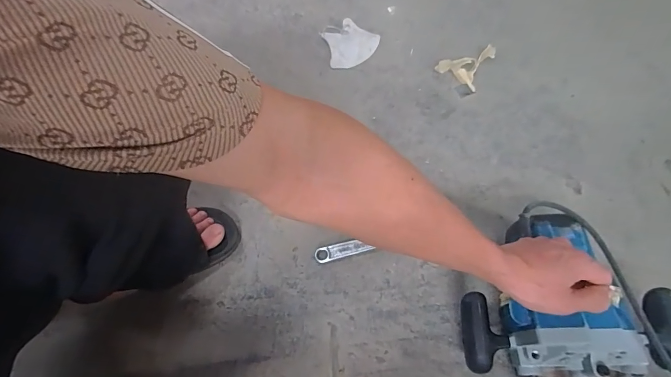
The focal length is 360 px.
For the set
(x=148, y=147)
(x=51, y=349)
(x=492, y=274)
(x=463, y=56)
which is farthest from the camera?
(x=463, y=56)

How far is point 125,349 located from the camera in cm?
53.3

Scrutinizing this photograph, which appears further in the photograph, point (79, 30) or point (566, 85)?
point (566, 85)

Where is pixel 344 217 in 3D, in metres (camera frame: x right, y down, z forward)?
(0.006, 0.021, 0.258)

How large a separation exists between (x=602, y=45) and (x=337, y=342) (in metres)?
0.78

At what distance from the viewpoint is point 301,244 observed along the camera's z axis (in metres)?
0.60

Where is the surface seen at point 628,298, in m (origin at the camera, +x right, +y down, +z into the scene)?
(0.381, 0.143, 0.469)

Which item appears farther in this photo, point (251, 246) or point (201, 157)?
point (251, 246)

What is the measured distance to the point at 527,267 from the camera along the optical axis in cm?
35.3

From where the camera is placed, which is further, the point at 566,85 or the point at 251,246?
the point at 566,85

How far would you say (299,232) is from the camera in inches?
23.82

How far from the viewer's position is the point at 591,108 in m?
0.69

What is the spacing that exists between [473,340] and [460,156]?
1.055 ft

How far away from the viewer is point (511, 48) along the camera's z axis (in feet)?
2.49

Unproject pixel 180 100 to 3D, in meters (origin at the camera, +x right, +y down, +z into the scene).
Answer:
(-0.071, -0.040, 0.165)

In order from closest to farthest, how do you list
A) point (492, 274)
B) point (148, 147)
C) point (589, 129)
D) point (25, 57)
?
point (25, 57) < point (148, 147) < point (492, 274) < point (589, 129)

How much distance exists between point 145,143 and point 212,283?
46.4cm

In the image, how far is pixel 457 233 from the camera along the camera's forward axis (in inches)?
11.87

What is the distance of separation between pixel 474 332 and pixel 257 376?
309 millimetres

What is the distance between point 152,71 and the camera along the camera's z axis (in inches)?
6.19

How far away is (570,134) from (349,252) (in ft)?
1.52

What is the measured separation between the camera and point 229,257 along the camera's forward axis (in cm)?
59.2
